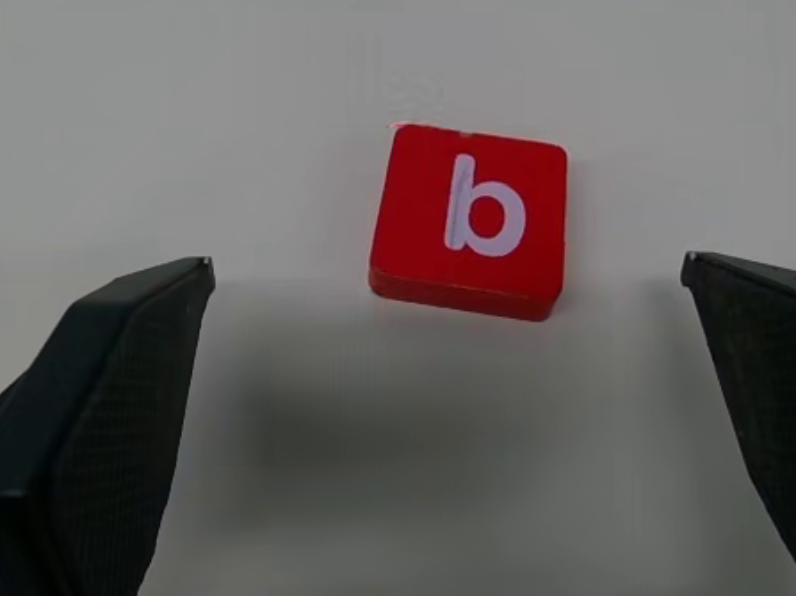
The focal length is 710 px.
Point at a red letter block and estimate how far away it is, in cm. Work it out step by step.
Location: (471, 212)
Endpoints: (380, 207), (563, 235)
Size in the image = √((563 − 380)² + (235 − 207)²) = 185 px
Real size ≈ 3.1 cm
Depth = focal length × real size / size in the image = 710 × 3.1 / 185 = 11.9 cm
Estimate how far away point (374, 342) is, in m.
0.121
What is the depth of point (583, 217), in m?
0.135
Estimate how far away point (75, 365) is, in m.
0.066
